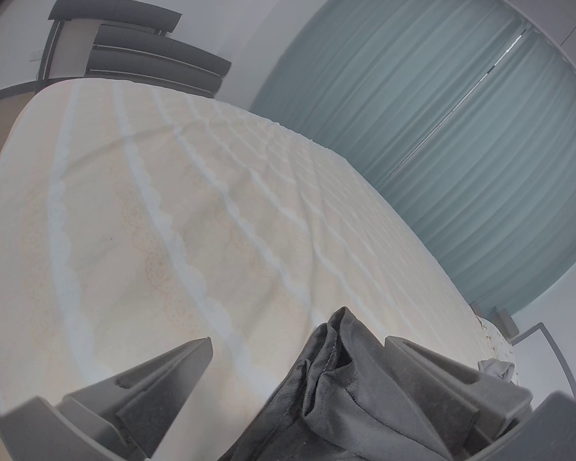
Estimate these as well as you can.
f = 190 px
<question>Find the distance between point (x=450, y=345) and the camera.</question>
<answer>Somewhere near 30.1 centimetres.</answer>
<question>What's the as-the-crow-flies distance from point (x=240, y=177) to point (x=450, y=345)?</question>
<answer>Best guess: 56.8 centimetres.</answer>
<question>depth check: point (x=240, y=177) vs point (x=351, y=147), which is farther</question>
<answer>My answer is point (x=351, y=147).</answer>
